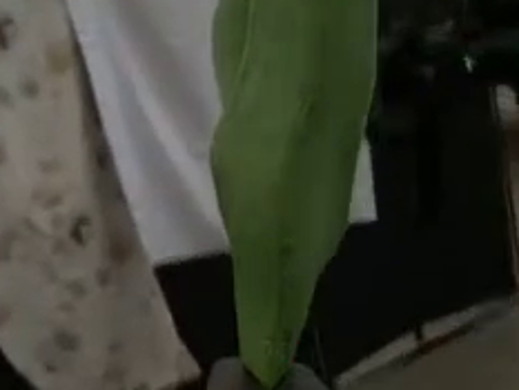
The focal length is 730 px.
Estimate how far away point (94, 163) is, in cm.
218.1
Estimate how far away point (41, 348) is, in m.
2.19
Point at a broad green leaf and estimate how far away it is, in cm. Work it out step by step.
Pixel: (295, 21)
Opposite edges: (221, 118), (363, 128)
Size in the image = √((363 − 221)² + (128 − 118)²) = 142 px
True size ≈ 2.1 cm
Depth = focal length × true size / size in the image = 730 × 2.1 / 142 = 10.8 cm
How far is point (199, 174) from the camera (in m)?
2.30
